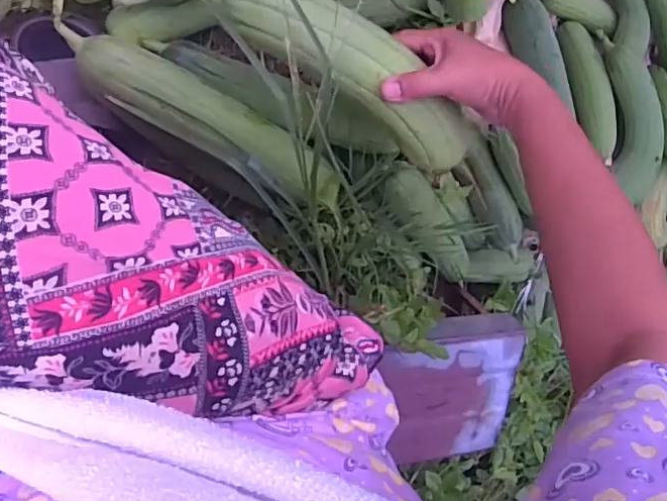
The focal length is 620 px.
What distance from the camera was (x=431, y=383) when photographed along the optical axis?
654mm

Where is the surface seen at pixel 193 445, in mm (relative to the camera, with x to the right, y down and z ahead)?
(-46, 69, 208)

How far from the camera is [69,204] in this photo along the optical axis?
0.23 meters

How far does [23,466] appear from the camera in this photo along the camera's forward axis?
21.5 centimetres

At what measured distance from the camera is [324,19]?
1.516 feet

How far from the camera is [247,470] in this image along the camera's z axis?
19.9 cm

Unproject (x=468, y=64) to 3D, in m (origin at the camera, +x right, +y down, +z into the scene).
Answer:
(0.115, -0.141, 0.472)

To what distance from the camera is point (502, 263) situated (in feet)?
2.55

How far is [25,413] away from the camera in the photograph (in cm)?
23.9

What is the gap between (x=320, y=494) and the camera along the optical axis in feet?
0.61

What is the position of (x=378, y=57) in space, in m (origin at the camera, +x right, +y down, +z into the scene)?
(0.042, -0.151, 0.483)

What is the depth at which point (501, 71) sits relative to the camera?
46.9cm
